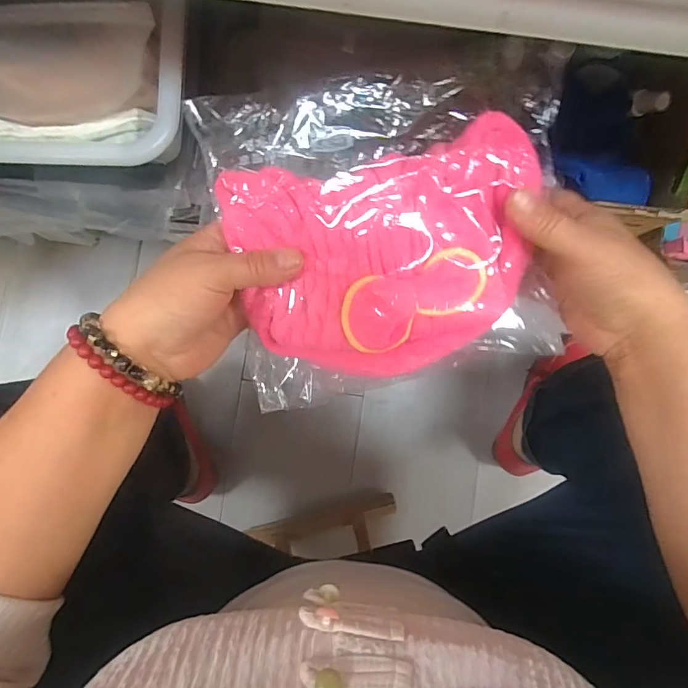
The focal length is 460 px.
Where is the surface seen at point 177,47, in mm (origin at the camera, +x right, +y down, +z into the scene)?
(-112, -200, 312)

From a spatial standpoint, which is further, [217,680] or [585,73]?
[585,73]

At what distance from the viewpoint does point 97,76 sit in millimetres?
309

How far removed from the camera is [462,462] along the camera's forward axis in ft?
2.46

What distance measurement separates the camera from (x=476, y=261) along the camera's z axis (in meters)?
0.30

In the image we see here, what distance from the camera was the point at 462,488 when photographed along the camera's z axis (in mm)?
741

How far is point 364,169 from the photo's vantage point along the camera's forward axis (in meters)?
0.28

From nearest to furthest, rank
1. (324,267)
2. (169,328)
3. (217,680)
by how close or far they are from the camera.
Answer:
(217,680), (169,328), (324,267)

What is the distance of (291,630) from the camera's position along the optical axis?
0.762 feet

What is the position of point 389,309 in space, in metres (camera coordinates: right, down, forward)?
(0.030, -0.022, 0.298)

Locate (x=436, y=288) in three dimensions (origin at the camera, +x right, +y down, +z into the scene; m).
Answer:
(0.060, -0.036, 0.301)

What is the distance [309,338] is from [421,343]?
7.8 centimetres

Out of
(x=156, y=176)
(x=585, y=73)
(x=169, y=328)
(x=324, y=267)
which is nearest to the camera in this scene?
(x=169, y=328)

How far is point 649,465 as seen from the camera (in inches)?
10.98

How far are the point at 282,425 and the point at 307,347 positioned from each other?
46.7cm

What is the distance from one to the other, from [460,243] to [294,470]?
0.54 metres

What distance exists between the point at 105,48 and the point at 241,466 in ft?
1.92

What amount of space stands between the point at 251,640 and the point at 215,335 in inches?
7.06

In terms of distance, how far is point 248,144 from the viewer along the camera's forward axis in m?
0.27

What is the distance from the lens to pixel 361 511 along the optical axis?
714 millimetres

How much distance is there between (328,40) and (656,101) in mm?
314

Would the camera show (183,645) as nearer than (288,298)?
Yes

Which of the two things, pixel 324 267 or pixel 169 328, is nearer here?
pixel 169 328
